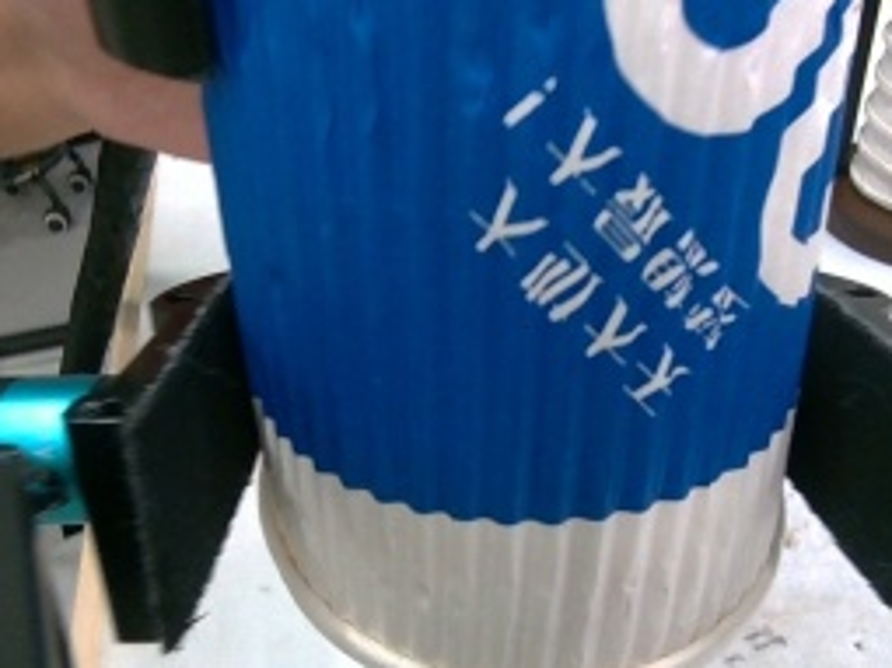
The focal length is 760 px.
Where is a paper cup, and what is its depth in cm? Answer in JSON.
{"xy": [526, 148], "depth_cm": 6.0}
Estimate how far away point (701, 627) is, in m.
0.090
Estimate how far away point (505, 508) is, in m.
0.077
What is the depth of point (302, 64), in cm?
6.1
